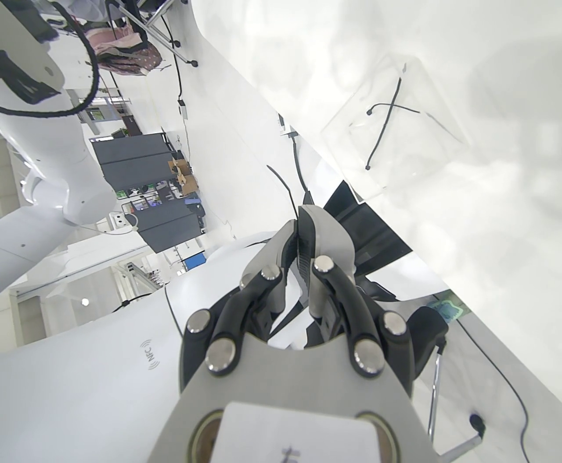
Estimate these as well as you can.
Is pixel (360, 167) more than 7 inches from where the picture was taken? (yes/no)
Yes

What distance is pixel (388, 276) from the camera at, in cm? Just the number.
67.0

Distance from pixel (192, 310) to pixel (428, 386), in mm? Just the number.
1481

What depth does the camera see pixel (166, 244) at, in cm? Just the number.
484.4

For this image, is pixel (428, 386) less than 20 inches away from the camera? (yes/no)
No

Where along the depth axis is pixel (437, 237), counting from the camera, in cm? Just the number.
20.1

